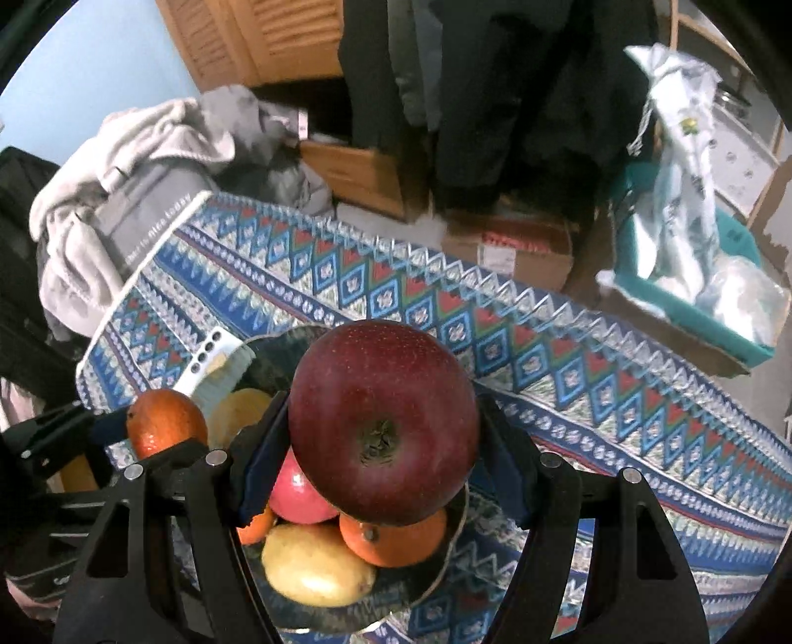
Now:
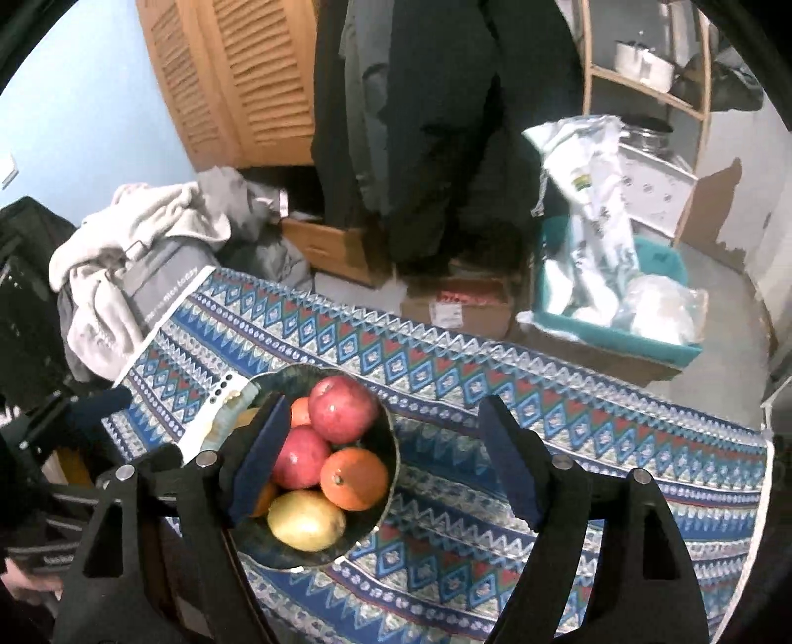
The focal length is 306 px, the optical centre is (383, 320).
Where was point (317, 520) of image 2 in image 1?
[333, 582]
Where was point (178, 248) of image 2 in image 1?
[166, 173]
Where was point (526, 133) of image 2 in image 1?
[629, 50]
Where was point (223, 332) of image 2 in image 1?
[214, 274]
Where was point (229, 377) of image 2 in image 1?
[217, 336]
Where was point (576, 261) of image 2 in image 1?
[668, 220]
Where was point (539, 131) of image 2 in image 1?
[644, 52]
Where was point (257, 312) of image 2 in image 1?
[258, 246]
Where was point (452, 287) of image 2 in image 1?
[500, 229]
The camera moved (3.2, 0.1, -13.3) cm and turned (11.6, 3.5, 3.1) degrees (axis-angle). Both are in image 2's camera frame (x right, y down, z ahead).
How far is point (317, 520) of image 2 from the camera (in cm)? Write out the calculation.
Match in image 1: (333, 582)
Lens distortion: too large to triangulate
Estimated depth ≈ 22.8 cm
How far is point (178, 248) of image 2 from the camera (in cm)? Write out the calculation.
Match in image 1: (166, 173)
Lens distortion: too large to triangulate
Estimated depth ≈ 51.2 cm
